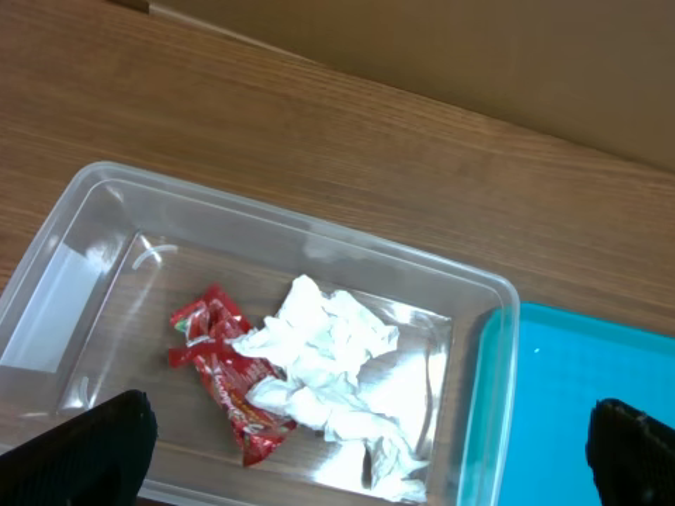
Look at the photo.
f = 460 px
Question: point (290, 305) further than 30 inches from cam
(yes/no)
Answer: No.

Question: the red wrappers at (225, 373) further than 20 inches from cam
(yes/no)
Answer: No.

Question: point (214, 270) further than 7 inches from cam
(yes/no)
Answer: Yes.

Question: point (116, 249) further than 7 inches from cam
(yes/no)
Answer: Yes.

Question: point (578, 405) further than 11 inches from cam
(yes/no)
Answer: Yes.

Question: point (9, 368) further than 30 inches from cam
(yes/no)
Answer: No.

